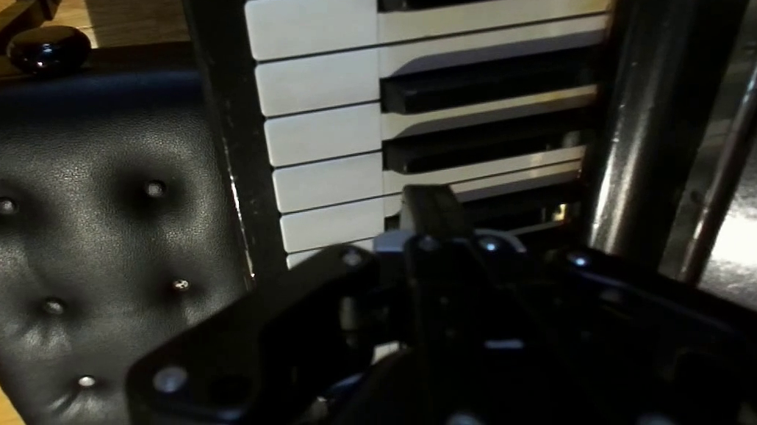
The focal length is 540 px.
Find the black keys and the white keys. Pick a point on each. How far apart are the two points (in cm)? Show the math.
Black keys: pixel (492, 80), depth ≈ 21.6 cm
White keys: pixel (323, 80), depth ≈ 21.0 cm
Difference across the image ≈ 6.8 cm
Depth difference = 21.6 - 21.0 = 0.6 cm
Distance = √(difference across the image² + depth difference²) = √(6.8² + 0.6²) = 6.8 cm
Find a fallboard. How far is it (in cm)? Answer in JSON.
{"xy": [645, 117], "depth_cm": 21.9}
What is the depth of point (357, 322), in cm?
12.2
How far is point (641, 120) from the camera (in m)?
0.22
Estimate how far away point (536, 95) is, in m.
0.23
